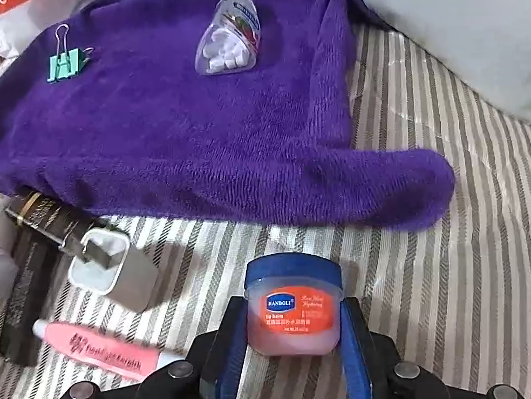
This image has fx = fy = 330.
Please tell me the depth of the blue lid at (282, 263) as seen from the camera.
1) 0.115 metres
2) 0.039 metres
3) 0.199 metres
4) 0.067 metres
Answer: 1
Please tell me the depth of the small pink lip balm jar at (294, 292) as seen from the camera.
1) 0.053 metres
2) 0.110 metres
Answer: 2
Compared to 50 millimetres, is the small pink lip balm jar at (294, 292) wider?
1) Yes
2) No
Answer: 2
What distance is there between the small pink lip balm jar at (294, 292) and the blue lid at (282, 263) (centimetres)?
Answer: 1.1 centimetres
